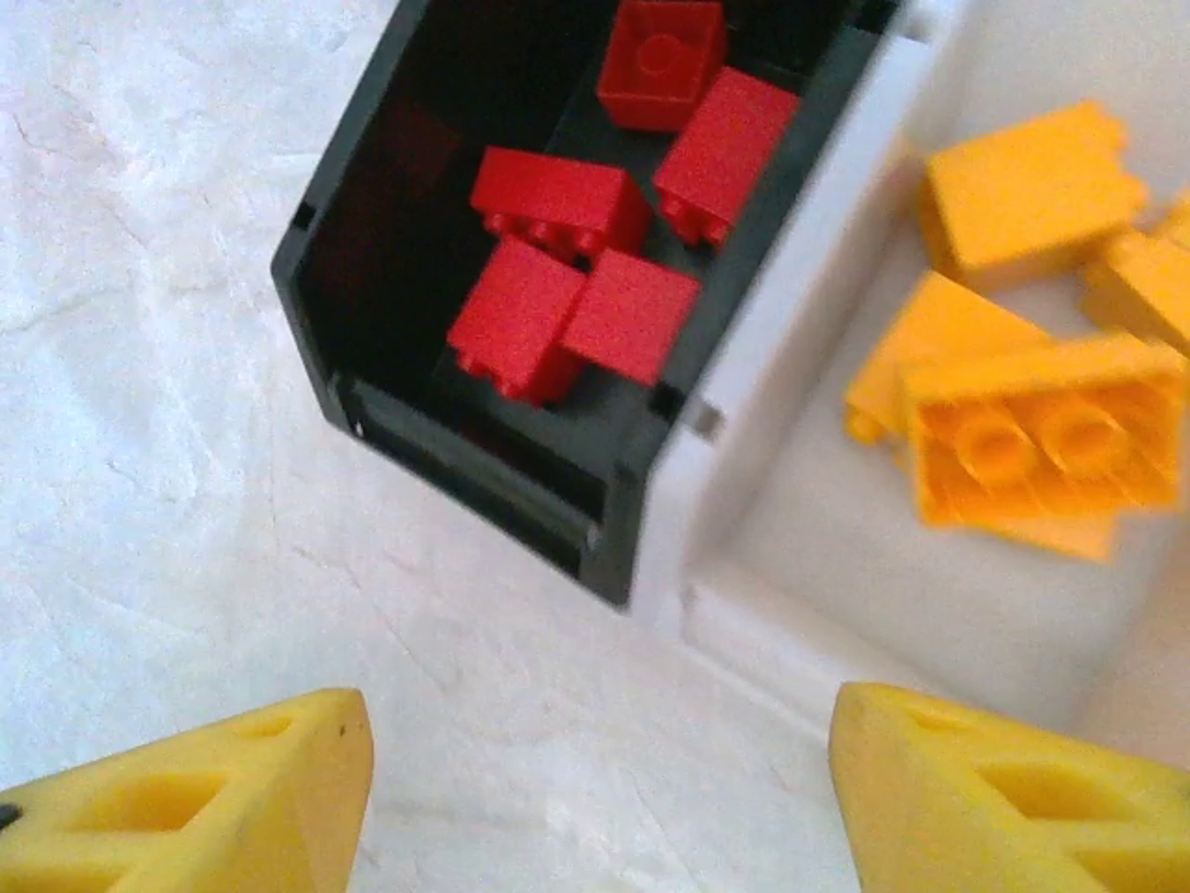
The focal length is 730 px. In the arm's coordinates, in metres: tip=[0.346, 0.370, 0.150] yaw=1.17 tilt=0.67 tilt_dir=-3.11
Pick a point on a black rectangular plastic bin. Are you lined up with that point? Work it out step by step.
Black rectangular plastic bin: pixel (465, 466)
Spot straight below the gripper: (716, 641)
Offset right in the image ~ -0.070 m
Offset up in the image ~ 0.047 m
Image right, in the arm's axes = (cos(yaw), sin(yaw)) = (cos(1.17), sin(1.17)) = (0.390, 0.921)
Image up, in the arm's axes = (-sin(yaw), cos(yaw)) = (-0.921, 0.390)
Move = offset right * image right + offset up * image up = -0.070 * (0.390, 0.921) + 0.047 * (-0.921, 0.390) = (-0.071, -0.046) m
Goal = tip + move = (0.346, 0.370) + (-0.071, -0.046) = (0.275, 0.324) m
Distance to move = sqrt((-0.071)**2 + (-0.046)**2) = 0.085 m
Lined up (within 0.02 m)? 0.085 >= 0.02, so no
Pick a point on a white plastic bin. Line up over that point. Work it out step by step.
White plastic bin: pixel (781, 559)
Spot straight below the gripper: (716, 641)
Offset right in the image ~ 0.014 m
Offset up in the image ~ 0.020 m
Image right, in the arm's axes = (cos(yaw), sin(yaw)) = (cos(1.17), sin(1.17)) = (0.390, 0.921)
Image up, in the arm's axes = (-sin(yaw), cos(yaw)) = (-0.921, 0.390)
Move = offset right * image right + offset up * image up = 0.014 * (0.390, 0.921) + 0.020 * (-0.921, 0.390) = (-0.013, 0.021) m
Goal = tip + move = (0.346, 0.370) + (-0.013, 0.021) = (0.333, 0.391) m
Distance to move = sqrt((-0.013)**2 + 0.021**2) = 0.025 m
Lined up already (within 0.02 m)? 0.025 >= 0.02, so no
